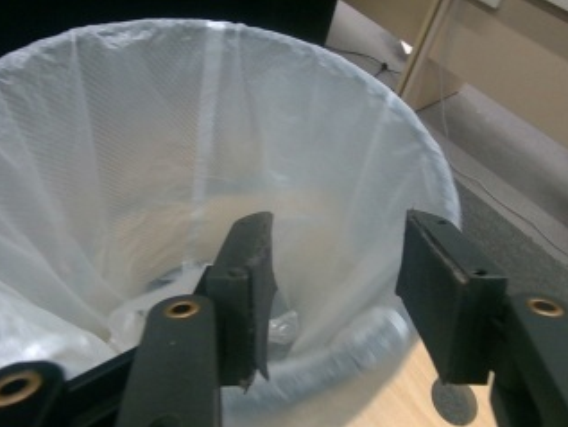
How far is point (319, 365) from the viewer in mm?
110

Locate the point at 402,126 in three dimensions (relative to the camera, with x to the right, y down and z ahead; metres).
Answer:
(0.068, -0.050, 0.222)

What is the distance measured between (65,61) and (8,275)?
0.390 feet

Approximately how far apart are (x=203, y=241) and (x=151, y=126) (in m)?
0.105

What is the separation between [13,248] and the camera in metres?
0.200

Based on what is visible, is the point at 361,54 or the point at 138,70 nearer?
the point at 138,70

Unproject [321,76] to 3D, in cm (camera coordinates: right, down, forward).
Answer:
(2.5, -9.0, 25.5)

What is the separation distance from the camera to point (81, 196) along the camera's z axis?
0.846ft

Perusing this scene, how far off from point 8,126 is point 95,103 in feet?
0.172

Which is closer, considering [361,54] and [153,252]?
[153,252]

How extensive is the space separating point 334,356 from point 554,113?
144.6 cm

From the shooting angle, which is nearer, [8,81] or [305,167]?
[8,81]

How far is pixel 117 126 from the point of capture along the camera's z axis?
259 millimetres

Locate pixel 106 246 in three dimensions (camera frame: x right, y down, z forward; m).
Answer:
(-0.130, 0.024, 0.291)

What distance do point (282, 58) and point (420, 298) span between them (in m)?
0.215

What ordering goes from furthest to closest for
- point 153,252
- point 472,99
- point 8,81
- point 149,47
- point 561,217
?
point 472,99 > point 561,217 > point 153,252 > point 149,47 > point 8,81

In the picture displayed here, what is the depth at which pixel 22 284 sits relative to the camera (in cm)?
20.6

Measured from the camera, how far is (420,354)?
41.4cm

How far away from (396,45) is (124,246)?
2.205 meters

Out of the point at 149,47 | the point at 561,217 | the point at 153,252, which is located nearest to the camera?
the point at 149,47

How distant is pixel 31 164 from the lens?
21.8cm

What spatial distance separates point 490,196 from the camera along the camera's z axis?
149.2 cm

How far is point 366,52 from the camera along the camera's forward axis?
2.042 metres
